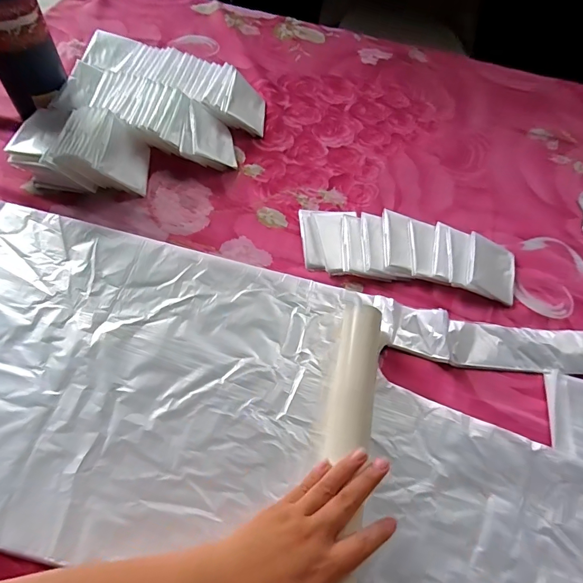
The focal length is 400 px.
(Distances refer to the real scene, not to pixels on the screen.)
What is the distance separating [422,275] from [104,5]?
2.301 feet

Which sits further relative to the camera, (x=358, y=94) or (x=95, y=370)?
(x=358, y=94)

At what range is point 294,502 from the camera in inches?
12.07

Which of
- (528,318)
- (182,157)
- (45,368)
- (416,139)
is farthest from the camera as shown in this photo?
(416,139)

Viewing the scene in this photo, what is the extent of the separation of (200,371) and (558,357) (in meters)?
0.386

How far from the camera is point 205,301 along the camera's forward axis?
431 millimetres

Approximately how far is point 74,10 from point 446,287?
2.421 ft

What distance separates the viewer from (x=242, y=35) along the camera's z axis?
0.682m

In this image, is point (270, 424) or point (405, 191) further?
point (405, 191)

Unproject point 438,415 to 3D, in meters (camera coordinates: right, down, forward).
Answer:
(0.146, 0.123, 0.395)

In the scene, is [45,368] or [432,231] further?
[432,231]

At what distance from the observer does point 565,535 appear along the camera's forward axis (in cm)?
34.9

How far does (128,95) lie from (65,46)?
0.211m

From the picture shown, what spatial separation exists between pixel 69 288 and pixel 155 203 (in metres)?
0.145

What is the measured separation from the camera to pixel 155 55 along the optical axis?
558mm

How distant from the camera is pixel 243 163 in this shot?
539 mm

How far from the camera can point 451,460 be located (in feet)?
1.232

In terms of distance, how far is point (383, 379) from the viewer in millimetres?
406

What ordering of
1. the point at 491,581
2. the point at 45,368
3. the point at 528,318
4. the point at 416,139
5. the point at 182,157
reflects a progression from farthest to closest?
the point at 416,139 → the point at 182,157 → the point at 528,318 → the point at 45,368 → the point at 491,581

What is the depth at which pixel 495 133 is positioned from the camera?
626 millimetres

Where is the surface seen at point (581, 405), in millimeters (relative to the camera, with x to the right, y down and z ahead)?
(298, 117, 407)

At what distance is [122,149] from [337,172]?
0.916ft

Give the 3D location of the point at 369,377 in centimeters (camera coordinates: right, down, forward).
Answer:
(7.5, 8.3, 38.1)
